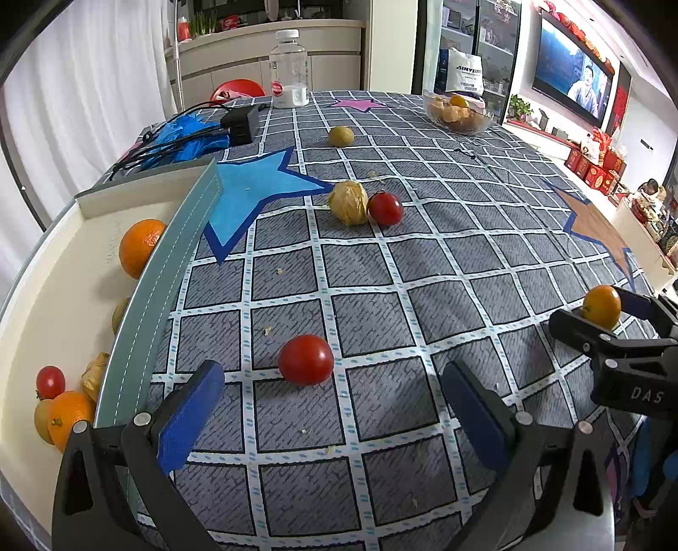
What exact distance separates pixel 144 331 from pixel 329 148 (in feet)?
0.818

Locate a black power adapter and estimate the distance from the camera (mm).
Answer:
[240, 123], 250 mm

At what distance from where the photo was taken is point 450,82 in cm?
112.7

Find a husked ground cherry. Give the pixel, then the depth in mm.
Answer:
(348,207), 158 mm

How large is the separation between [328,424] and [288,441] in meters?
0.018

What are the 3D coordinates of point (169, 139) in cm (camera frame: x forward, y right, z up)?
(25.6, -21.8, 20.1)

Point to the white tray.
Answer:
(51, 271)

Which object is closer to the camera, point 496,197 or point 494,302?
point 494,302

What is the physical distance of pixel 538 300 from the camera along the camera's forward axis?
13.3 cm

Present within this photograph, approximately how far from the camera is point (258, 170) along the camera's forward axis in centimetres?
22.2

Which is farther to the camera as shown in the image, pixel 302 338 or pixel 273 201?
pixel 273 201

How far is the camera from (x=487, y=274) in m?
0.146

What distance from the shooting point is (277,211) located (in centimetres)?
18.2

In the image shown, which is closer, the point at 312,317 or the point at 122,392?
the point at 122,392

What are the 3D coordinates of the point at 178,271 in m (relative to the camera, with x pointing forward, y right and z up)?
(0.139, -0.094, 0.010)

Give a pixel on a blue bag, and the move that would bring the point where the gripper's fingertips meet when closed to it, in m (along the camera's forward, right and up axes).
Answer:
(190, 150), offset (0.115, -0.168, 0.200)

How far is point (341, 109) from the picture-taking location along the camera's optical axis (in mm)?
366

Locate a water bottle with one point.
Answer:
[289,70]

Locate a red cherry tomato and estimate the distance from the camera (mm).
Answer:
[306,359], 98 mm

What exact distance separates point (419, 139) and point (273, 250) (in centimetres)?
25.2

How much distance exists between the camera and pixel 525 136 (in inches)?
66.36

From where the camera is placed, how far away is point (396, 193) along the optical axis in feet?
0.650

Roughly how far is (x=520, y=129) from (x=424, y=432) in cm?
283.3
